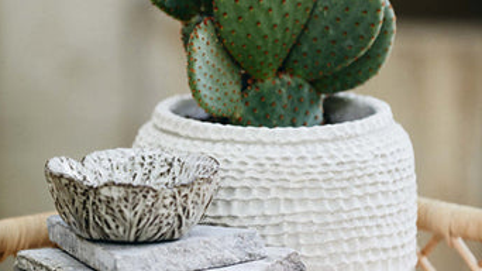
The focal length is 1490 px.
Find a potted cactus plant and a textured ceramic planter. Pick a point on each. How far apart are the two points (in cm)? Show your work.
Potted cactus plant: pixel (281, 68), depth ≈ 115.9 cm
Textured ceramic planter: pixel (313, 189), depth ≈ 106.6 cm
Offset in the image plane ≈ 9.3 cm
Depth offset = 115.9 - 106.6 = 9.3 cm
Total distance = √(offset in the image plane² + depth offset²) = √(9.3² + 9.3²) = 13.2 cm
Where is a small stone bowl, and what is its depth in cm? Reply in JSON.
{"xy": [133, 192], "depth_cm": 95.8}
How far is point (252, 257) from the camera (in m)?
0.998
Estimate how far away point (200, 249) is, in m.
0.985
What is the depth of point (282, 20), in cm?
110.4
